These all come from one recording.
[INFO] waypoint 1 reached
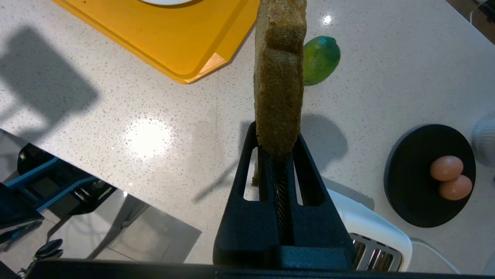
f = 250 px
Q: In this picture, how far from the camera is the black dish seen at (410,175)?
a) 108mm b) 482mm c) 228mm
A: b) 482mm
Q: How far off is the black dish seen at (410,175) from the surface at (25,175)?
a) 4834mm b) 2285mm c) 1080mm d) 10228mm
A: c) 1080mm
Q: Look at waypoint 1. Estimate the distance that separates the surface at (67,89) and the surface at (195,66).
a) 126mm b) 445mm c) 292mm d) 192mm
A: d) 192mm
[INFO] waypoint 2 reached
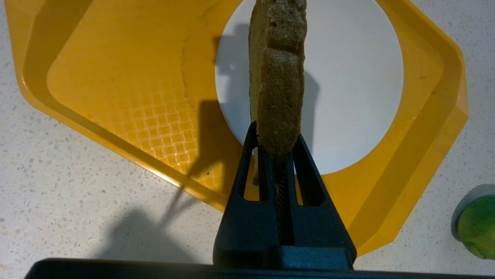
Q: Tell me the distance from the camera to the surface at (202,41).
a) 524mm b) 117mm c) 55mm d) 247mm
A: d) 247mm
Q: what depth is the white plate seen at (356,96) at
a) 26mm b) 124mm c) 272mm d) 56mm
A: c) 272mm
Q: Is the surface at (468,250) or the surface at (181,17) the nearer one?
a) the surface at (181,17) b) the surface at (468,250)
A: a) the surface at (181,17)
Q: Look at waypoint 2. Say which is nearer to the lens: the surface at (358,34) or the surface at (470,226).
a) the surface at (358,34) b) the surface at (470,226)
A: a) the surface at (358,34)
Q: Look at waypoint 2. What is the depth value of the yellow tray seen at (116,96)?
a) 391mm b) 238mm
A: b) 238mm
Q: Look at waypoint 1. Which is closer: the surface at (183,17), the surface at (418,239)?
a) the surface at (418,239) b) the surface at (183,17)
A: b) the surface at (183,17)
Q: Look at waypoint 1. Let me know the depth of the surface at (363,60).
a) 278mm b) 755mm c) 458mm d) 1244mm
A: c) 458mm
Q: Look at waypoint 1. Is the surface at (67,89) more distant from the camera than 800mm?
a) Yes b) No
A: b) No
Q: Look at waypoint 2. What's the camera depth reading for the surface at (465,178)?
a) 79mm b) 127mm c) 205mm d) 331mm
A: d) 331mm
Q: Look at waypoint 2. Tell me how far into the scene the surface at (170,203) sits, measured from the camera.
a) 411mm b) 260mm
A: b) 260mm
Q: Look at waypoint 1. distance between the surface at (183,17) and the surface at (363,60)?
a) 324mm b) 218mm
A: a) 324mm
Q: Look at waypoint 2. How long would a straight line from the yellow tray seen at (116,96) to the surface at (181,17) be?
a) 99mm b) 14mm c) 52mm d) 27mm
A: a) 99mm
